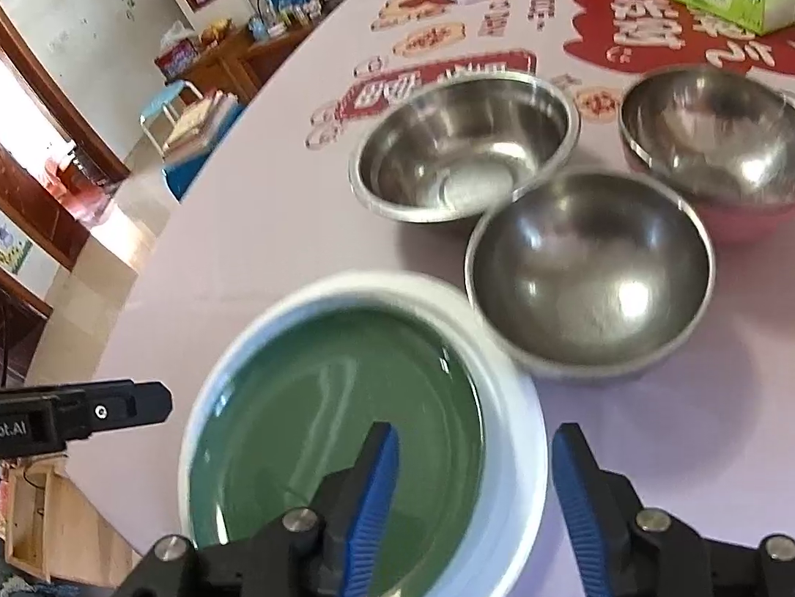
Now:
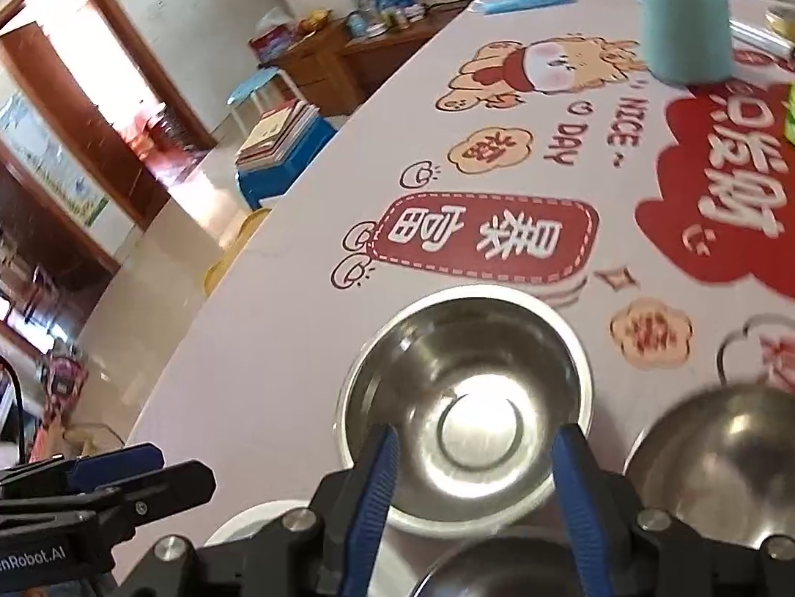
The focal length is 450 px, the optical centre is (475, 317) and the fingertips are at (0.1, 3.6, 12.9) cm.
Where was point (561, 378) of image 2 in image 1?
[544, 120]
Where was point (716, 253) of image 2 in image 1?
[635, 60]
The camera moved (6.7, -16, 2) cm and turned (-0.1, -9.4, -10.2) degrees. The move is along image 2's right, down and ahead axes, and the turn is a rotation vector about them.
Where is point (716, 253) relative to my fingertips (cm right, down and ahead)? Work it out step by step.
Same point in image 1: (635, 60)
Lens distortion: too large to triangulate
Estimated depth ≈ 30.0 cm
Right of the camera ≈ 18.1 cm
Down from the camera ≈ -4.8 cm
Offset = (right, down, depth) - fingertips = (18.1, -4.8, 30.0) - (0.1, 3.6, 12.9) = (18.0, -8.4, 17.1) cm
Between the fingers? no
